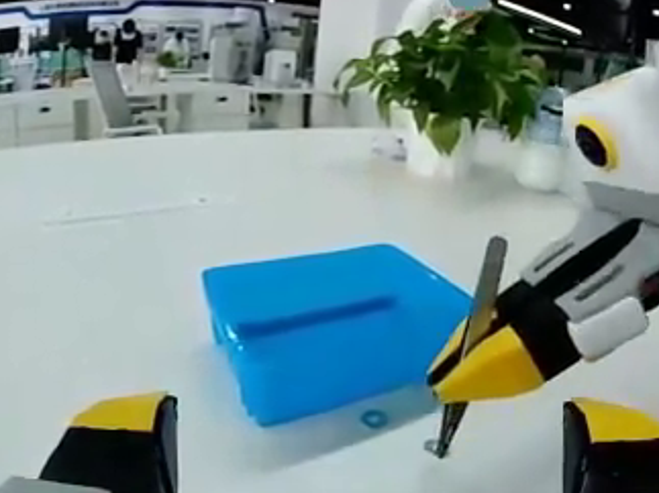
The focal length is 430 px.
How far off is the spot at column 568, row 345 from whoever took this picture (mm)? 156 millimetres
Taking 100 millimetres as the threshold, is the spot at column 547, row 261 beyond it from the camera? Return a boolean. True
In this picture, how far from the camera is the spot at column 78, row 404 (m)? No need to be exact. 0.24 metres
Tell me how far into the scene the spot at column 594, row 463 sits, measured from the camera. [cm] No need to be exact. 7 centimetres
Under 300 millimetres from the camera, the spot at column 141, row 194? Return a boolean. False
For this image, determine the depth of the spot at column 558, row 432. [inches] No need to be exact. 9 inches
